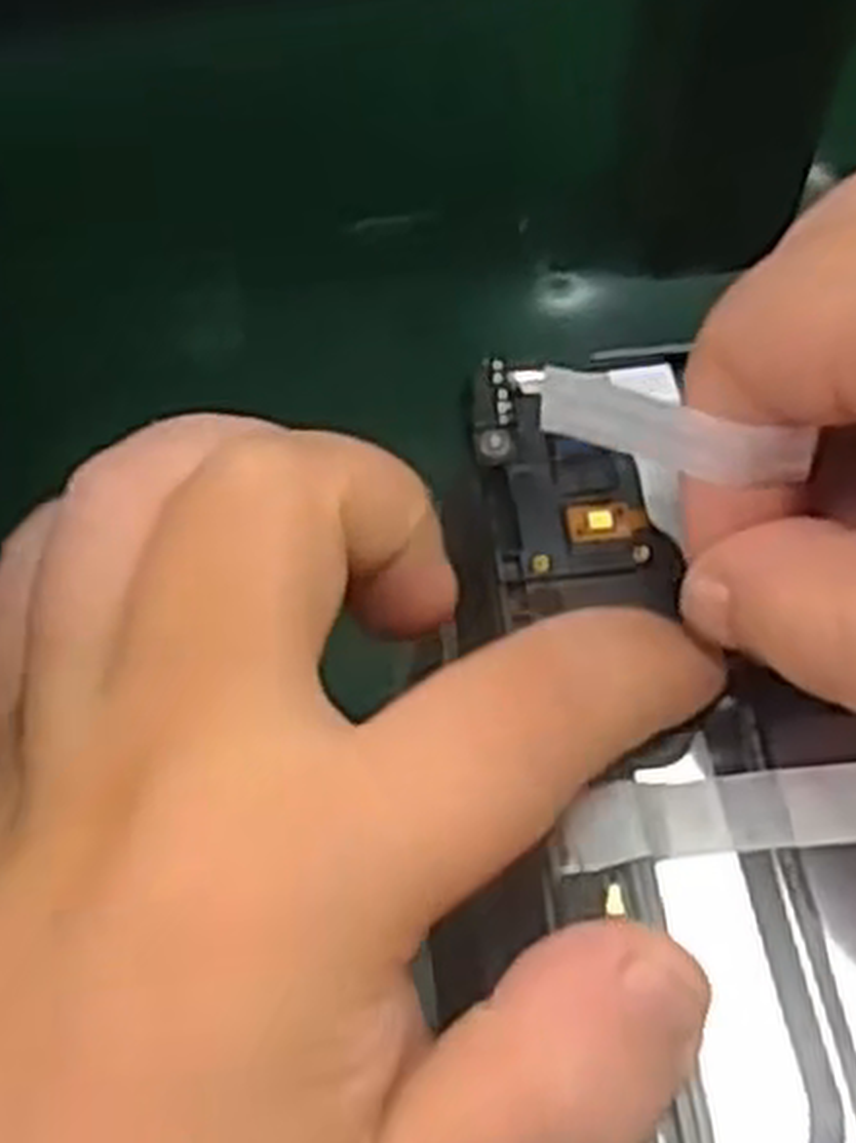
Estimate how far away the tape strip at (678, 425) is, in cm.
17.7
